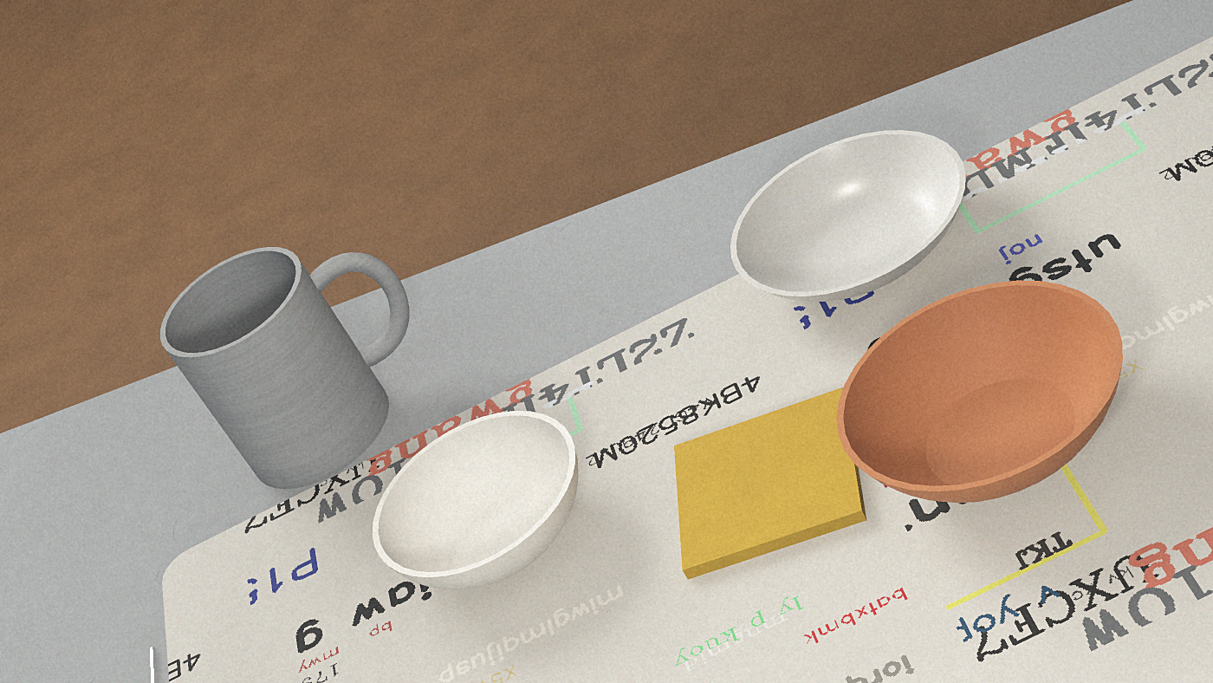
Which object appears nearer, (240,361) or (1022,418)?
(1022,418)

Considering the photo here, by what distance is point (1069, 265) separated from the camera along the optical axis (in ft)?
3.371

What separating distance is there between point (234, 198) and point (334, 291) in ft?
1.097

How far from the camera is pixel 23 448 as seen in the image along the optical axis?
1.291 meters

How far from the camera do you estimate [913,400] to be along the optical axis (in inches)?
38.81

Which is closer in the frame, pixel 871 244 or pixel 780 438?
pixel 780 438

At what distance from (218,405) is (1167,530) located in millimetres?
472

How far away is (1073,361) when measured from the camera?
96.2 centimetres

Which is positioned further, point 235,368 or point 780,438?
point 235,368

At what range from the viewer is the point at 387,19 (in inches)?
122.41

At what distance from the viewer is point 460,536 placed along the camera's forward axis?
105.9cm

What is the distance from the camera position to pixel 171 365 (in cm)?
267.9

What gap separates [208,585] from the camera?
44.10 inches

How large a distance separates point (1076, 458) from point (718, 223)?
0.290 meters

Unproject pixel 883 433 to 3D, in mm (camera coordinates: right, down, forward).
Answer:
(117, 39, 971)

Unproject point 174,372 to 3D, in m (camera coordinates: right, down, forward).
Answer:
(-0.241, 0.017, 1.284)

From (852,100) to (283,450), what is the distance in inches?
57.38
